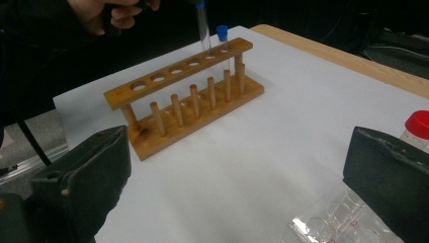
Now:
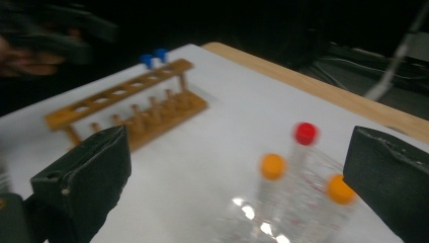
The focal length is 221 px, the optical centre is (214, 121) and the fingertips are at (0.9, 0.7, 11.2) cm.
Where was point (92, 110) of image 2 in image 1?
[151, 89]
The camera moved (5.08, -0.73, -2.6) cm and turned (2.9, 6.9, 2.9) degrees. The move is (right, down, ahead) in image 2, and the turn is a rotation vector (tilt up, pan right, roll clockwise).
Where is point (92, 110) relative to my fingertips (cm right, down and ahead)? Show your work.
In image 1: (151, 89)
Lens distortion: small
Without the rotation = (151, 89) rotated by (-2.9, -6.9, -2.9) degrees = (120, 103)
Disparity in x = 120 − 92 = 28 px
Pixels from centre = 120 − 214 = -94 px
Depth = (focal length × move right − pixels from centre × move ahead) ÷ disparity = (221 × 5.08 − (-94) × (-2.6)) ÷ 28 = (1122.68 − 244.4) ÷ 28 = 878.28 ÷ 28 = 31.4 cm
Right of the camera = (x − centre x) × depth ÷ focal length = (92 − 214) × 31.4 ÷ 221 = -17.3 cm
Down from the camera = (y − centre y) × depth ÷ focal length = (110 − 121) × 31.4 ÷ 221 = -1.6 cm
From the fingertips = (right, down, depth) − fingertips = (-17.3, -1.6, 31.4) − (0.9, 0.7, 11.2) = (-18.2, -2.3, 20.2) cm
Would the fingertips close on that exact spot? no
